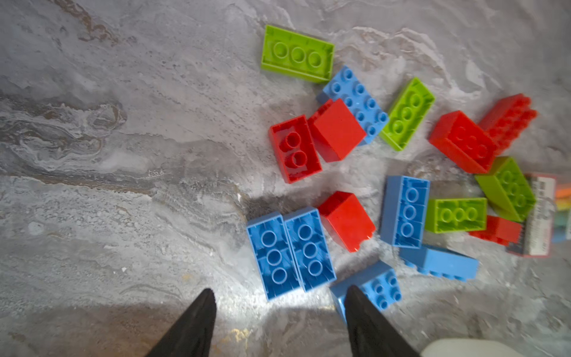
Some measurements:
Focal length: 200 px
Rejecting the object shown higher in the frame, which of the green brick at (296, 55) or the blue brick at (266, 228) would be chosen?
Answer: the blue brick
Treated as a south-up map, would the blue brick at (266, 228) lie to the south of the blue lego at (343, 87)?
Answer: no
